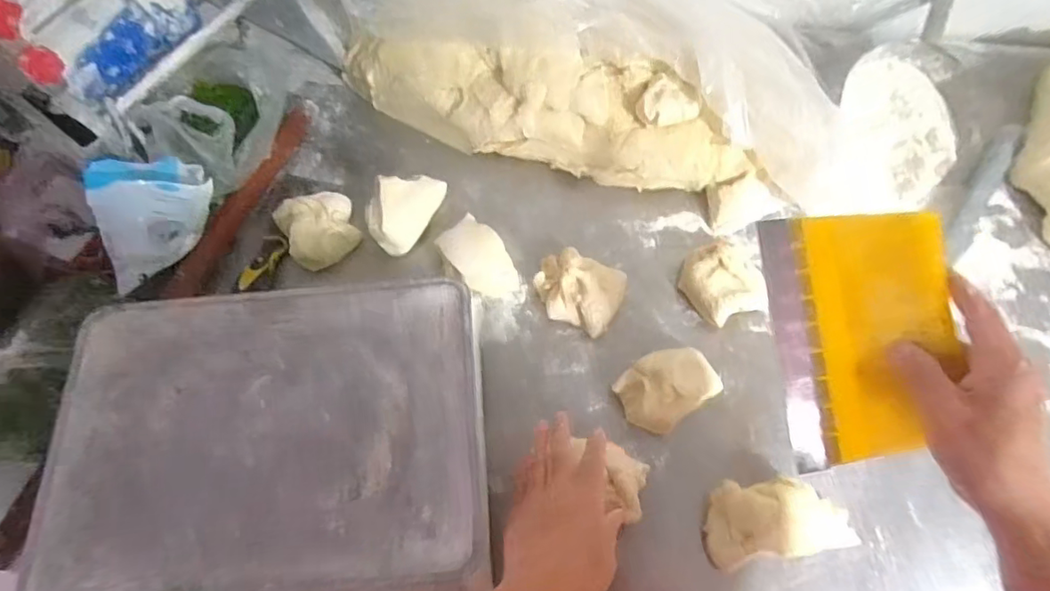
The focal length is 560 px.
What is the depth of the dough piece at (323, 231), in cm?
62.2
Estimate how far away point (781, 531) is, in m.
0.476
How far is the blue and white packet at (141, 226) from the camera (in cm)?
56.2
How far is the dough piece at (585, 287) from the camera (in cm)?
59.4
